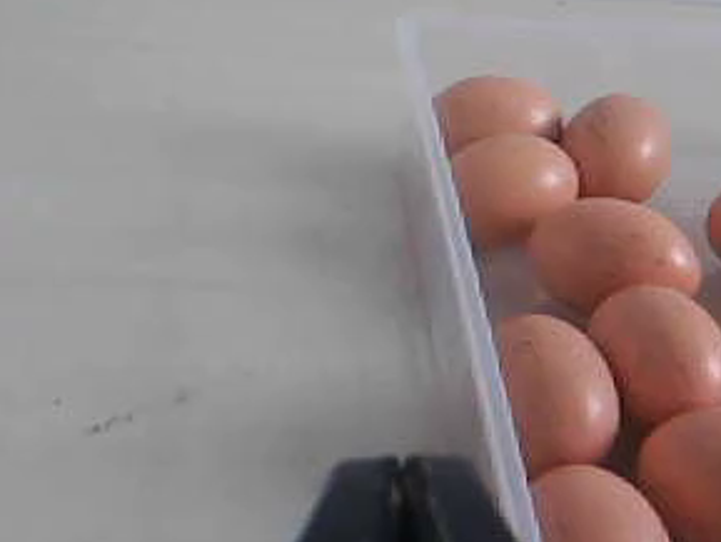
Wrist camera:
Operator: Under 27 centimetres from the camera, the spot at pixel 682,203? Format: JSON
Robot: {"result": false}
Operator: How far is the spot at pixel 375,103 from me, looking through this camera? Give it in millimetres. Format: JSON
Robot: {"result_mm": 552}
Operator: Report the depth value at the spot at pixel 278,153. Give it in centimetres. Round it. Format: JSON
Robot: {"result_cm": 51}
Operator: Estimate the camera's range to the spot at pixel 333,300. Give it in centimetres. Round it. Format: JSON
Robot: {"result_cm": 43}
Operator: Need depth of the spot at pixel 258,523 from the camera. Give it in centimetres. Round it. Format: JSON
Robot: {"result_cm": 35}
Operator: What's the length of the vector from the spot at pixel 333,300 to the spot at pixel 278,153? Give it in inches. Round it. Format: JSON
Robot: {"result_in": 4}
